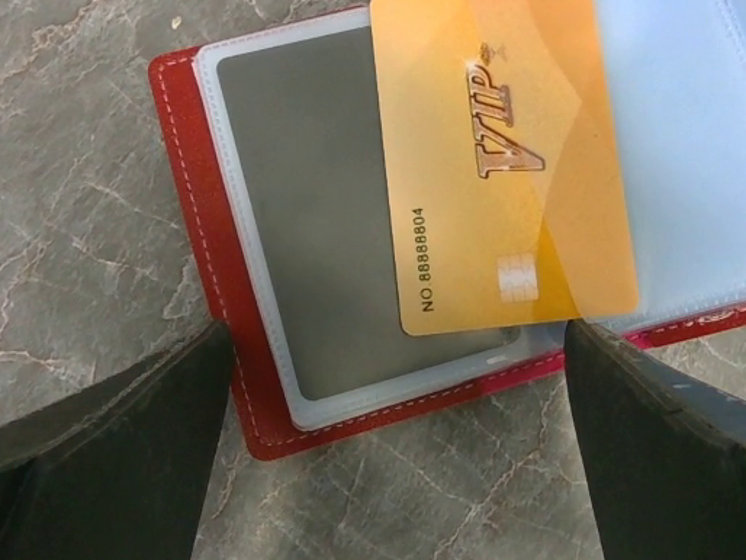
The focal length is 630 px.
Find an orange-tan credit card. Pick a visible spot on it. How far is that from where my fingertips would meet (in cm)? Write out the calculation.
Where the fingertips would meet: pixel (396, 336), depth ~ 14.9 cm
Orange-tan credit card: pixel (504, 171), depth ~ 14.0 cm
Forward = object depth - fingertip depth = 14.0 - 14.9 = -0.9 cm
Right of the fingertips ~ 2.4 cm
Down from the fingertips ~ -3.8 cm
Total distance = sqrt(forward**2 + right**2 + down**2) = sqrt((-0.9)**2 + 2.4**2 + (-3.8)**2) = 4.6 cm
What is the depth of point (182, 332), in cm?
15.5
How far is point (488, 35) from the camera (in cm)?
14.1
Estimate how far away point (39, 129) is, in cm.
16.0
